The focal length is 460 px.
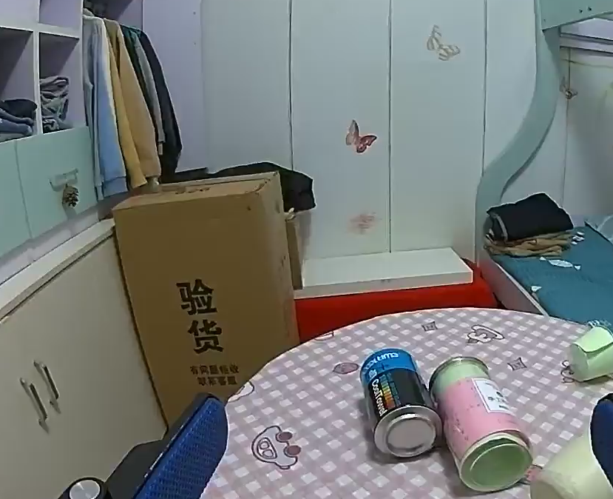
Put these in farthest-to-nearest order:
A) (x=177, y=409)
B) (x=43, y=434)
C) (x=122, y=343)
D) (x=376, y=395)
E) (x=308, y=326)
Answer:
(x=308, y=326), (x=177, y=409), (x=122, y=343), (x=43, y=434), (x=376, y=395)

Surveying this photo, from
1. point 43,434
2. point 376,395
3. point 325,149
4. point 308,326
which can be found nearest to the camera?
point 376,395

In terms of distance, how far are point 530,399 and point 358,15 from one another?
5.376 ft

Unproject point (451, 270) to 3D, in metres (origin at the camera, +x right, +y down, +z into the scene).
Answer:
(0.549, 0.079, 1.677)

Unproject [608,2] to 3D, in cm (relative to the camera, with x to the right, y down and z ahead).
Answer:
(90.4, -81.8, 106.5)

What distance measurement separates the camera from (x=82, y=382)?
97.9 cm

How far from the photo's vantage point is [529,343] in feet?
1.850

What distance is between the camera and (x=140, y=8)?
1580 millimetres

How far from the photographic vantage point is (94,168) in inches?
50.33

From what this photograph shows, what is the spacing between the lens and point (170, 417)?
1.397m

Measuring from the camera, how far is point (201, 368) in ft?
4.326

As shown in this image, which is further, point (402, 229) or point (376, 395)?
point (402, 229)

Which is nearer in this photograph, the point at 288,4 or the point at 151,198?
the point at 151,198

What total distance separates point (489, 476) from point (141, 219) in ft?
3.526

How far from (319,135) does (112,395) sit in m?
1.239

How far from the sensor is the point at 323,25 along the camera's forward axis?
5.507 ft

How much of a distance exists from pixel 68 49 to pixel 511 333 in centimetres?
139.5

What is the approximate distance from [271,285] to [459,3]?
4.474 feet

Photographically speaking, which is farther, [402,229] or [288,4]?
[402,229]

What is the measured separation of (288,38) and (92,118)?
849 mm

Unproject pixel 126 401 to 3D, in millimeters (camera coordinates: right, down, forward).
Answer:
(-530, 415, 1186)

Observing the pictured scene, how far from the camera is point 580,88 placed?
166.8 cm

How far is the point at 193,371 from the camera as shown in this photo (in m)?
1.324
